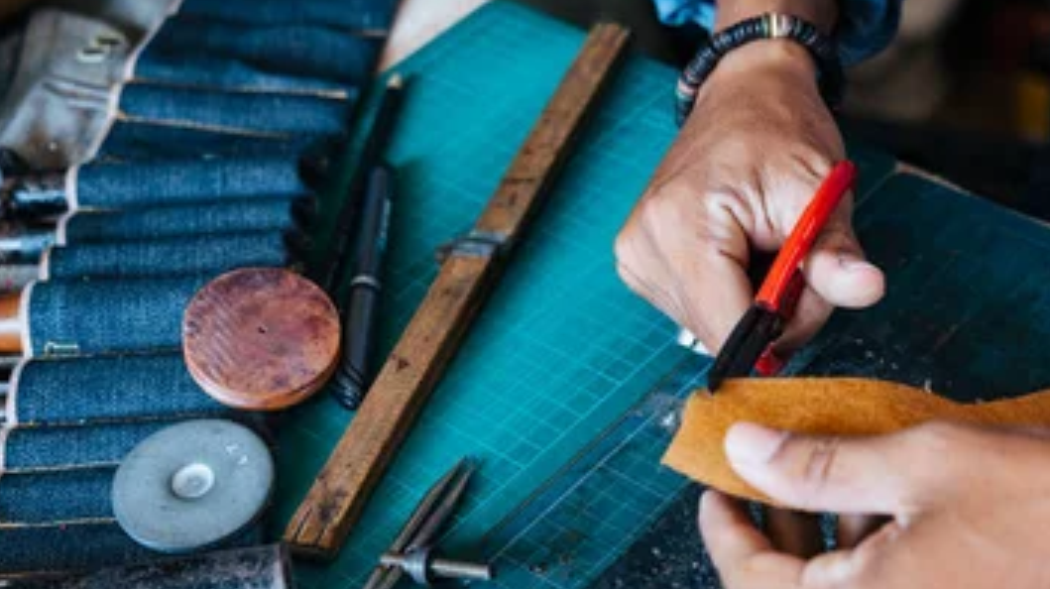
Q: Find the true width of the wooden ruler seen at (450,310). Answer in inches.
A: Approximately 1.0 inches
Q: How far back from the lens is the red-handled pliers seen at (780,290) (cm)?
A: Approximately 78.5 centimeters
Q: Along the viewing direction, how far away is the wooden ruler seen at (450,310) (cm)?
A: Approximately 89.6 centimeters
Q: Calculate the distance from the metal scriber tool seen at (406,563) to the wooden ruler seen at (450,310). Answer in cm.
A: Approximately 14.8 centimeters
